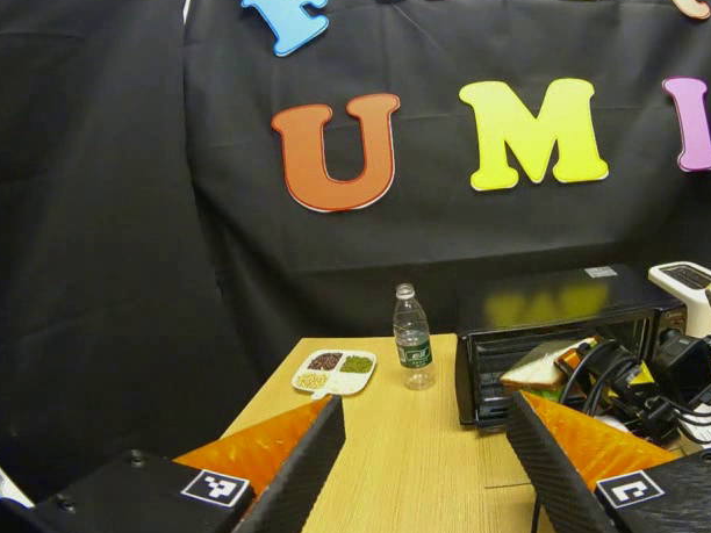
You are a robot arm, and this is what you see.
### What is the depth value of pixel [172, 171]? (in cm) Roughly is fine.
about 80 cm

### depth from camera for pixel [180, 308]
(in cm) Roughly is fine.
about 82 cm

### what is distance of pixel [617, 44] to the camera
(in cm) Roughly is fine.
about 59 cm

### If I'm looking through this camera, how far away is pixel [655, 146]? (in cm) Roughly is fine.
about 61 cm

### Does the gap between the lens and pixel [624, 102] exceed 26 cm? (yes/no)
yes

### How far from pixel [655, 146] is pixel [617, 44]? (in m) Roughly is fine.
about 0.33 m

